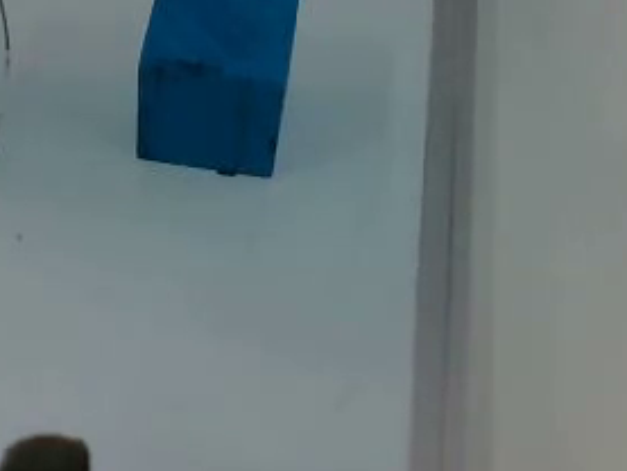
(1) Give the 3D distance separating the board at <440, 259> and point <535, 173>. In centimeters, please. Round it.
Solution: about 6 cm
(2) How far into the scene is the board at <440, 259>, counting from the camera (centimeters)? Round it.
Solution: about 48 cm
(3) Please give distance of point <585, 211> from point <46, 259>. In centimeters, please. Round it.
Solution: about 19 cm
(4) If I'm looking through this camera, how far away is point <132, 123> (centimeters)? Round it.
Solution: about 50 cm
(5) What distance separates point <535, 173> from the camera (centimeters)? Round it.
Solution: about 51 cm
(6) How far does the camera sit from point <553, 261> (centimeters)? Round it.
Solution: about 49 cm
